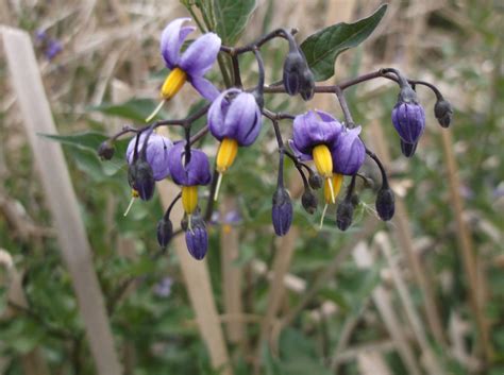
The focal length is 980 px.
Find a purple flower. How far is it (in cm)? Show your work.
Location: (190, 56)
Edges: (171, 21), (214, 98)
Size in pixels = √((214 − 171)² + (98 − 21)²) = 88 px
Real size ≈ 1.4 cm
Distance from the camera = focal length × real size / size in pixels = 980 × 1.4 / 88 = 15.6 cm
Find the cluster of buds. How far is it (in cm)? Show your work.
Location: (245, 130)
Edges: (101, 146), (449, 123)
Size in pixels = √((449 − 101)² + (146 − 123)²) = 349 px
Real size ≈ 5.6 cm
Distance from the camera = focal length × real size / size in pixels = 980 × 5.6 / 349 = 15.7 cm
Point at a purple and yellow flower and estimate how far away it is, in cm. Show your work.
Location: (233, 125)
Edges: (216, 199), (240, 90)
Size in pixels = √((240 − 216)² + (199 − 90)²) = 112 px
Real size ≈ 1.7 cm
Distance from the camera = focal length × real size / size in pixels = 980 × 1.7 / 112 = 14.9 cm
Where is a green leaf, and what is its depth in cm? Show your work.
Location: (337, 43)
Edges: (308, 63), (386, 7)
Size in pixels = √((386 − 308)² + (63 − 7)²) = 96 px
Real size ≈ 1.6 cm
Distance from the camera = focal length × real size / size in pixels = 980 × 1.6 / 96 = 16.3 cm
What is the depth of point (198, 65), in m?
0.155
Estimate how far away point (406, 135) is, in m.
0.161
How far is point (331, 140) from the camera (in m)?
0.156
